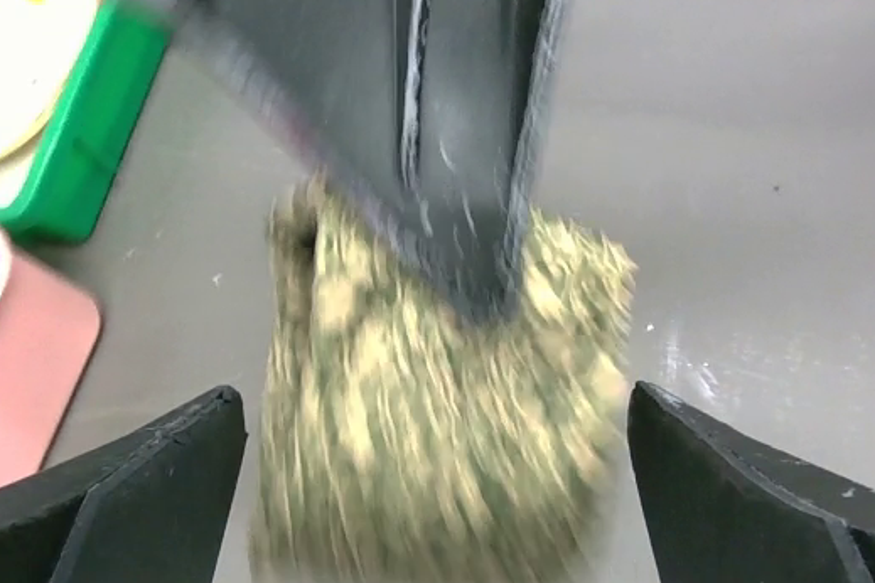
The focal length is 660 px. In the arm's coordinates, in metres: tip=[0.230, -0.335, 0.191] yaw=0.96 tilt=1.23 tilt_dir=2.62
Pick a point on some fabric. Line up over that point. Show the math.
Fabric: pixel (440, 450)
Going straight down, the gripper lands at: (432, 400)
Offset right in the picture: about 0.011 m
Offset up in the picture: about -0.017 m
Picture right, in the arm's axes = (cos(yaw), sin(yaw)) = (cos(0.96), sin(0.96)) = (0.574, 0.819)
Picture up, in the arm's axes = (-sin(yaw), cos(yaw)) = (-0.819, 0.574)
Move = offset right * picture right + offset up * picture up = 0.011 * (0.574, 0.819) + (-0.017) * (-0.819, 0.574) = (0.020, -0.001) m
Target = tip + move = (0.230, -0.335) + (0.020, -0.001) = (0.250, -0.336) m
Length of the move = sqrt(0.020^2 + (-0.001)^2) = 0.02002 m
Lined up to begin with (within 0.02 m)? 0.02002 >= 0.02, so no
